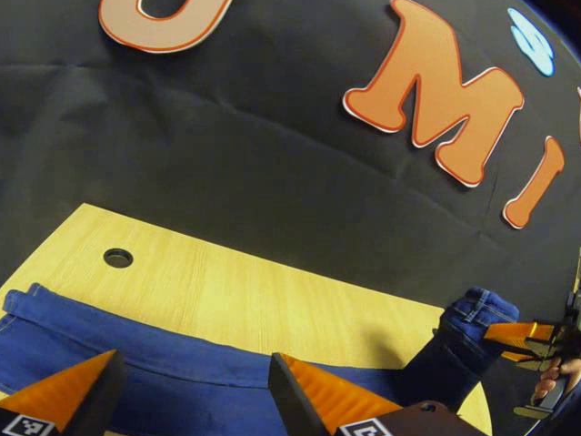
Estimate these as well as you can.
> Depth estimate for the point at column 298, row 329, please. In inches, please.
~20 in
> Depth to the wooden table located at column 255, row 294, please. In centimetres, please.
~55 cm
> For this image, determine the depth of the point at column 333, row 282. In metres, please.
~0.73 m
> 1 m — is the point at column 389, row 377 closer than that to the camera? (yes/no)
yes
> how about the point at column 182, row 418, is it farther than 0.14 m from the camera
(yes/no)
yes
